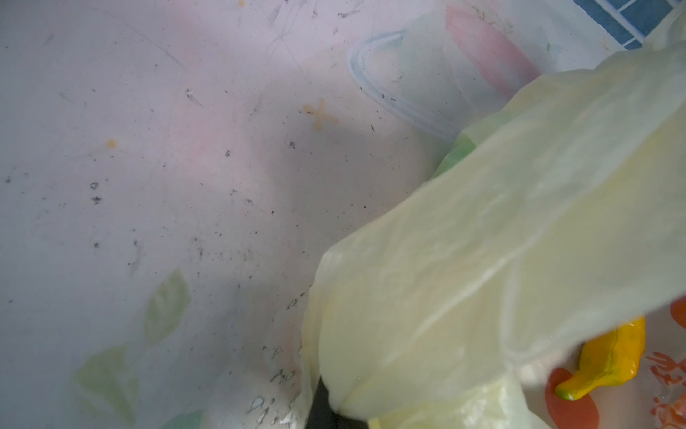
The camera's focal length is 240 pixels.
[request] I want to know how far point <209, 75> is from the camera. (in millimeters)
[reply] 140 mm
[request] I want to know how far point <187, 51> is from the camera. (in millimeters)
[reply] 138 mm
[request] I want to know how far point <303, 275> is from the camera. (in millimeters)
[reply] 139 mm
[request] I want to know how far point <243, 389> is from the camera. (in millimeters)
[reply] 119 mm
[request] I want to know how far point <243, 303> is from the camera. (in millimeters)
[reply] 126 mm
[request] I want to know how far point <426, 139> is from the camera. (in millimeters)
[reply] 192 mm
